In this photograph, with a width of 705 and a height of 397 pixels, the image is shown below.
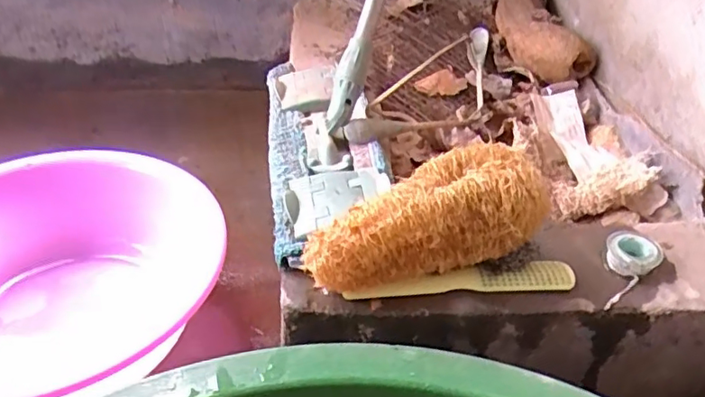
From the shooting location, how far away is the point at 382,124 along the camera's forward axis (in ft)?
2.27

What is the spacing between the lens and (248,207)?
91.1 centimetres

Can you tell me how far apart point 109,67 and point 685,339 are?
112.4 cm

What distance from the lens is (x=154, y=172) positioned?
78.7 cm

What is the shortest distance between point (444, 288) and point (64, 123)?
1.00 meters

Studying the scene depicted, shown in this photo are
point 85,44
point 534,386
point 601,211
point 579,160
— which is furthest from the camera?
point 85,44

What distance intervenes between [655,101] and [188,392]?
637mm

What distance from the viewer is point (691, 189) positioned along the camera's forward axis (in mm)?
648

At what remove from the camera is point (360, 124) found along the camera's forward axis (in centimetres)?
67.0

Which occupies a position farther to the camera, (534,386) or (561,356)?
(561,356)

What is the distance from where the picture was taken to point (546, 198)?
0.49 metres

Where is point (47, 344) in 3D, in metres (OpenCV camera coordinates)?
(-0.377, 0.180, 0.720)

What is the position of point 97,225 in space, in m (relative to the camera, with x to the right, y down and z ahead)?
(-0.348, 0.036, 0.796)

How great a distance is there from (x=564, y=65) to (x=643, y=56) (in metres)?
0.11

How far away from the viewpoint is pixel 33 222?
0.77 metres

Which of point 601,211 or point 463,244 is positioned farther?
point 601,211

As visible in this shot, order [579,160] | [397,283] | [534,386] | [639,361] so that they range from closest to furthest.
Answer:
[534,386], [397,283], [639,361], [579,160]

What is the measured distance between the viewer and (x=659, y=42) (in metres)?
0.74

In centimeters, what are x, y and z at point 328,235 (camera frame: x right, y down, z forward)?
(-2.0, 3.1, 48.1)

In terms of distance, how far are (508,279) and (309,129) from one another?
305mm

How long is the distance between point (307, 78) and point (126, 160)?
0.885 ft

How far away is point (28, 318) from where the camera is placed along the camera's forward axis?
28.74 inches

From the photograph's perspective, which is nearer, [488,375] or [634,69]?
[488,375]
